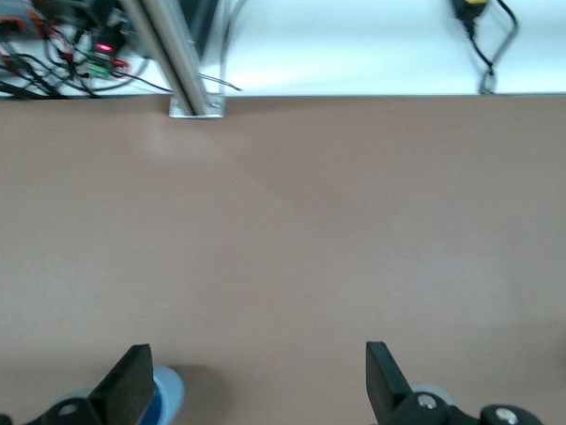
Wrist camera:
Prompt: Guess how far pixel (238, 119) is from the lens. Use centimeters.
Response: 56.2 centimeters

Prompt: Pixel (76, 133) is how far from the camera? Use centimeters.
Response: 56.4 centimeters

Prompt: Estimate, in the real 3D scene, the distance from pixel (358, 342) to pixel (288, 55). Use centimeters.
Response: 45.1 centimeters

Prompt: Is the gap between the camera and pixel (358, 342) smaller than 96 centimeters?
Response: yes

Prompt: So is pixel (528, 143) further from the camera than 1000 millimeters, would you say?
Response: no

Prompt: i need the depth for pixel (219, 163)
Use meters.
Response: 0.544 meters

